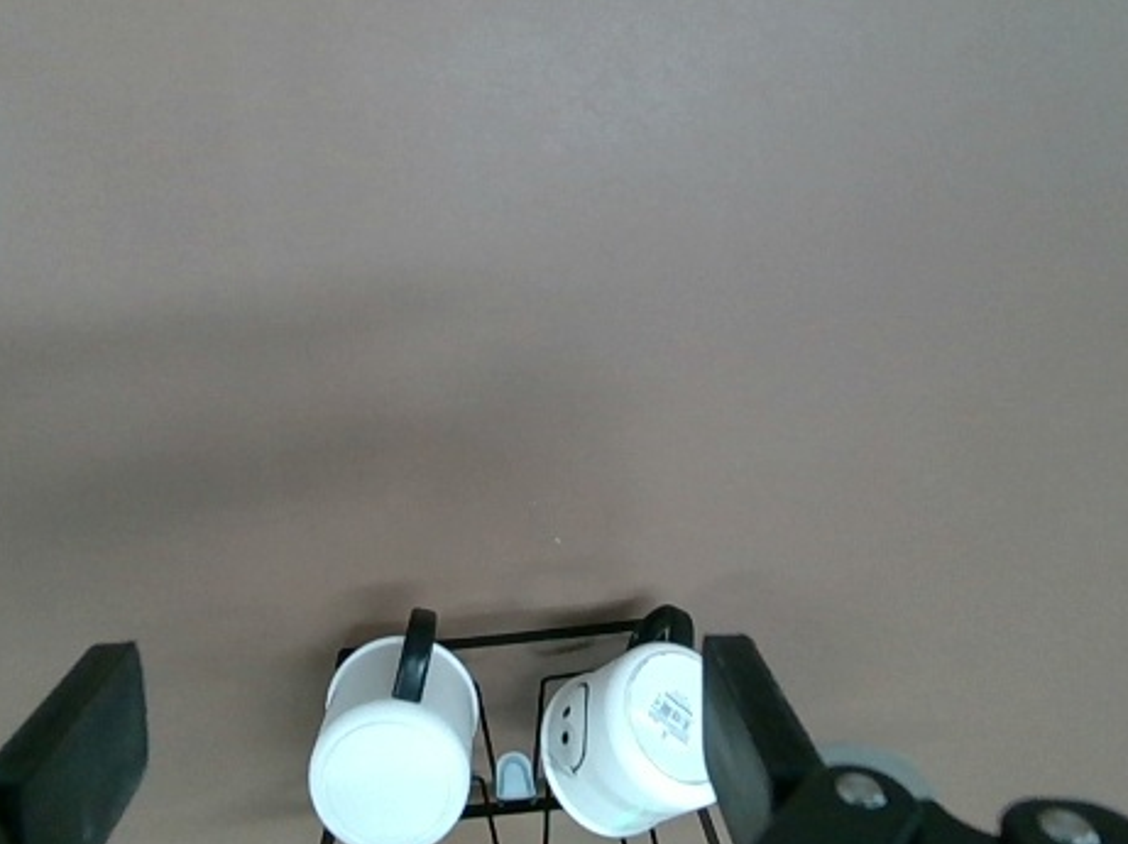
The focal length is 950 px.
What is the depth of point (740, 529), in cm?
63.7
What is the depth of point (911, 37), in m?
0.590
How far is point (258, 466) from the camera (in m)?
0.623
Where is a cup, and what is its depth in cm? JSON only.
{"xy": [392, 752], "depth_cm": 49.6}
